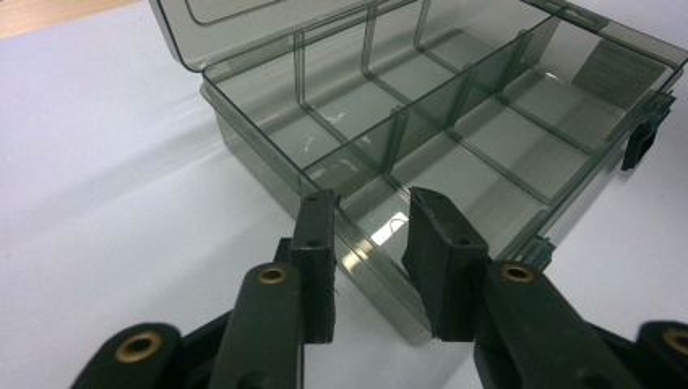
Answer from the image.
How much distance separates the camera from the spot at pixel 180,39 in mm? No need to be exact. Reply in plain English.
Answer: The distance between the camera and the spot at pixel 180,39 comes out to 133 mm.
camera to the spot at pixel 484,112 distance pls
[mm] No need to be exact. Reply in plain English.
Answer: The distance between the lens and the spot at pixel 484,112 is 198 mm.
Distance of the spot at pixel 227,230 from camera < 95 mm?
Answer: no
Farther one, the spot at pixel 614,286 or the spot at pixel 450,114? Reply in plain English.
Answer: Between the spot at pixel 614,286 and the spot at pixel 450,114, the one lying at greater depth is the spot at pixel 450,114.
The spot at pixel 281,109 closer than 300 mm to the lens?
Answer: yes
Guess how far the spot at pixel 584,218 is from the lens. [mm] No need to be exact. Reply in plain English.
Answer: From the viewpoint of this photo, the spot at pixel 584,218 is 165 mm away.
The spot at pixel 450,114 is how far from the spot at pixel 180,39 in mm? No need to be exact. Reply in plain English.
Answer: A string stretched from the spot at pixel 180,39 to the spot at pixel 450,114 would measure 124 mm.
